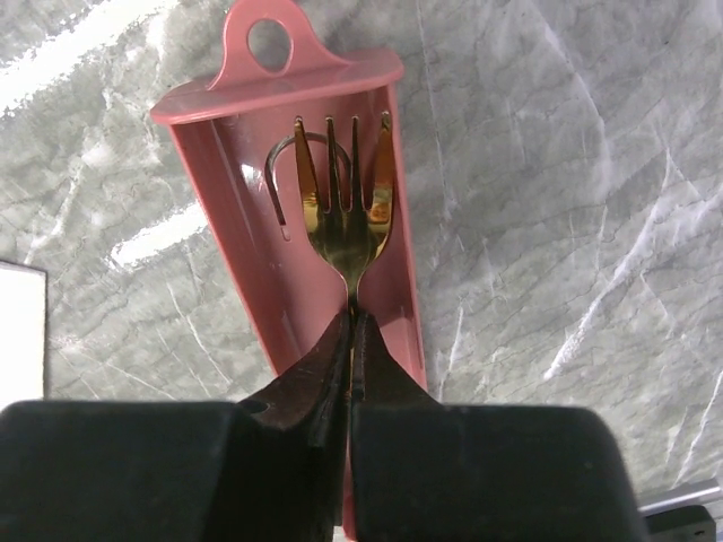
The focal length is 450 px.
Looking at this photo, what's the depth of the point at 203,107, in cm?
8.4 cm, roughly.
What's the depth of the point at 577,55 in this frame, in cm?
10.9 cm or so.
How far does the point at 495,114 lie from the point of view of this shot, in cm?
11.6 cm from the camera.
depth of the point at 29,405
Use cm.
Estimated at 3.4 cm.
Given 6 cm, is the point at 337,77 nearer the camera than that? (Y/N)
N
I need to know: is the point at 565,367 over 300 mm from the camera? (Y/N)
N
